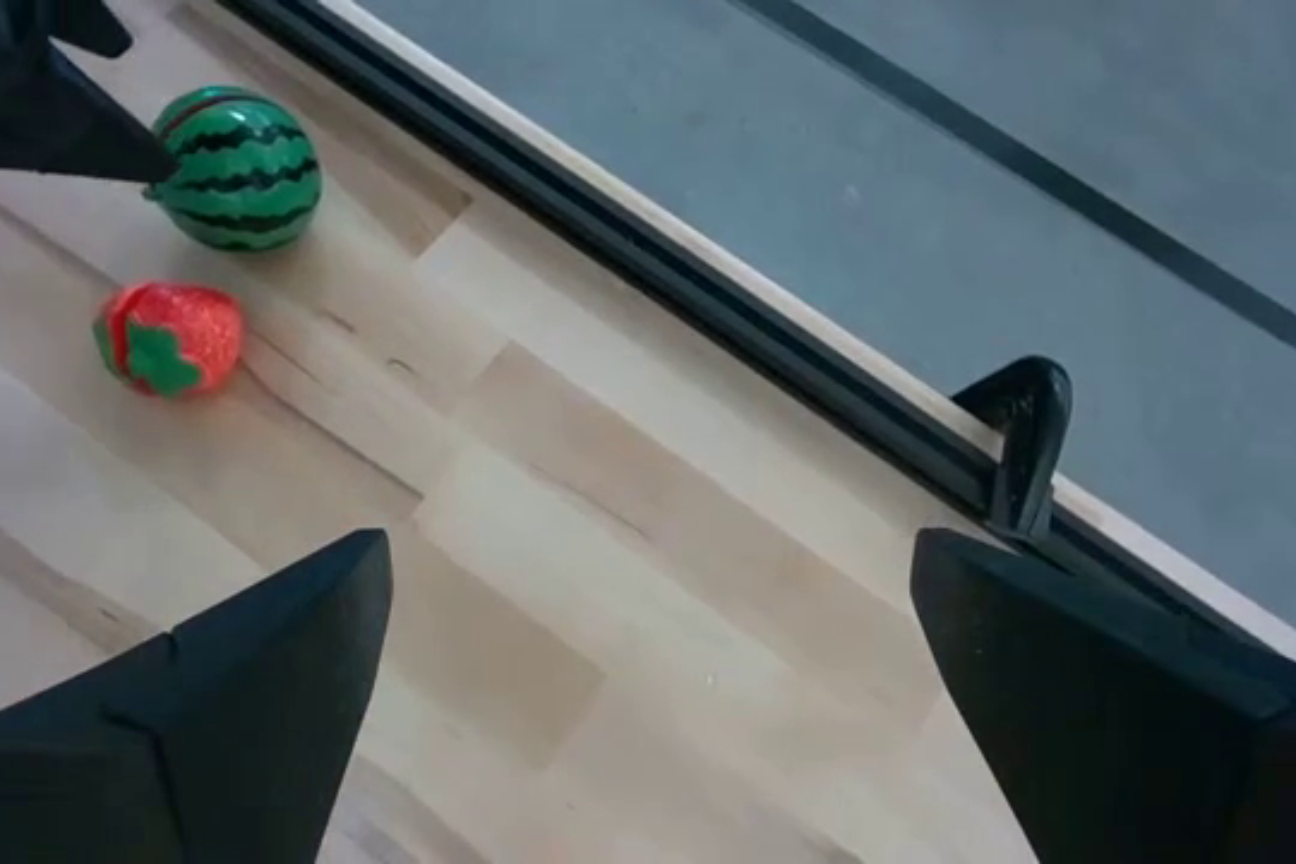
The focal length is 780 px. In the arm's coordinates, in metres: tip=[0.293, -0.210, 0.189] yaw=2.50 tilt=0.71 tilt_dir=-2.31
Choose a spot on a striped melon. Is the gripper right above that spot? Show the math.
Striped melon: pixel (238, 195)
Where the gripper would land: (586, 655)
Gap right in the picture: about -0.135 m
Gap up in the picture: about 0.160 m
Picture right, in the arm's axes = (cos(yaw), sin(yaw)) = (cos(2.50), sin(2.50)) = (-0.801, 0.598)
Picture up, in the arm's axes = (-sin(yaw), cos(yaw)) = (-0.598, -0.801)
Move = gap right * picture right + gap up * picture up = -0.135 * (-0.801, 0.598) + 0.160 * (-0.598, -0.801) = (0.012, -0.209) m
Goal = tip + move = (0.293, -0.210) + (0.012, -0.209) = (0.305, -0.419) m
Distance to move = sqrt(0.012^2 + (-0.209)^2) = 0.209 m
Lined up (within 0.02 m)? 0.209 >= 0.02, so no
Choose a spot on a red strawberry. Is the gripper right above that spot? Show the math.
Red strawberry: pixel (169, 325)
Where the gripper would land: (586, 655)
Gap right in the picture: about -0.154 m
Gap up in the picture: about 0.109 m
Picture right, in the arm's axes = (cos(yaw), sin(yaw)) = (cos(2.50), sin(2.50)) = (-0.801, 0.598)
Picture up, in the arm's axes = (-sin(yaw), cos(yaw)) = (-0.598, -0.801)
Move = gap right * picture right + gap up * picture up = -0.154 * (-0.801, 0.598) + 0.109 * (-0.598, -0.801) = (0.058, -0.179) m
Goal = tip + move = (0.293, -0.210) + (0.058, -0.179) = (0.351, -0.389) m
Distance to move = sqrt(0.058^2 + (-0.179)^2) = 0.188 m
Lined up (within 0.02 m)? 0.188 >= 0.02, so no
